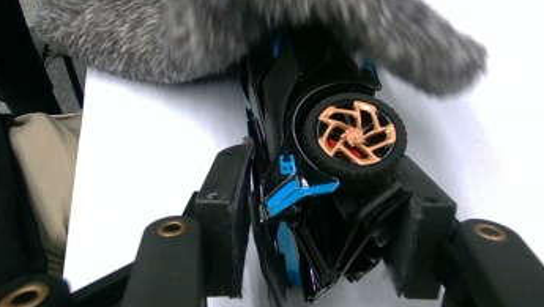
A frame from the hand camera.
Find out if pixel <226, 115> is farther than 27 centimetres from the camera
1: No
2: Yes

1

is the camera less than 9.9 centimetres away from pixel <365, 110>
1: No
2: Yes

2

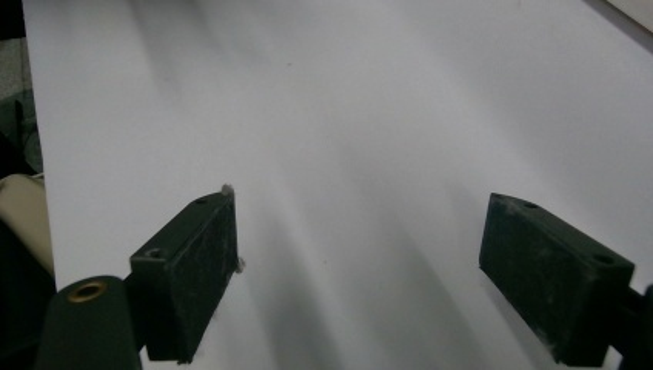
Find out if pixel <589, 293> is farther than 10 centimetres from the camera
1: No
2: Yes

1

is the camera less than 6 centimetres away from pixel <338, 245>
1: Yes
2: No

2

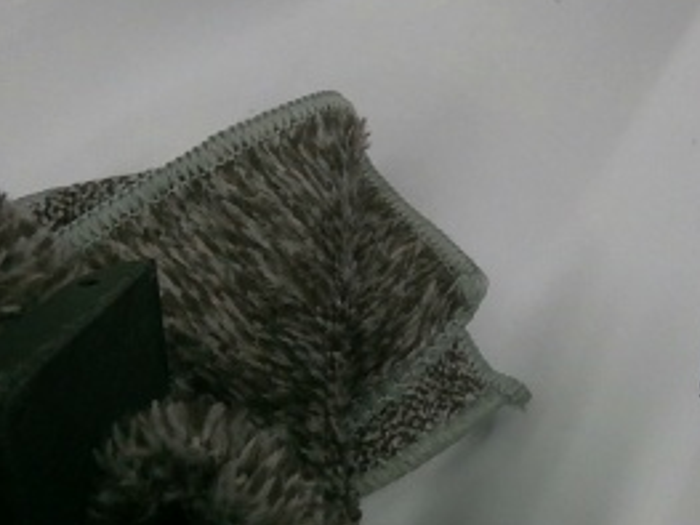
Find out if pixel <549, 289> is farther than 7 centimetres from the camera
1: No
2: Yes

2

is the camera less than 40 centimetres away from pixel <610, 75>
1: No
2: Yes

2

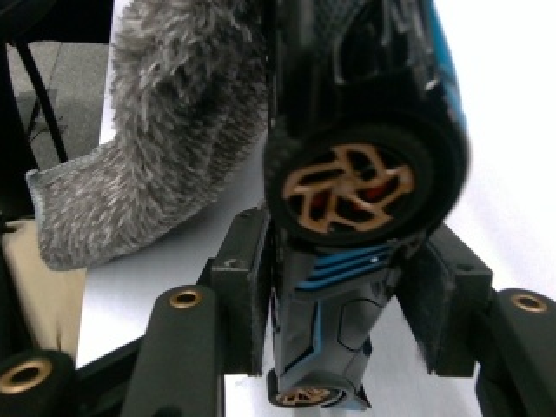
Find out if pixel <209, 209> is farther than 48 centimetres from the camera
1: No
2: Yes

1

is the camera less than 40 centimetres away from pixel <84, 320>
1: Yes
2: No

1

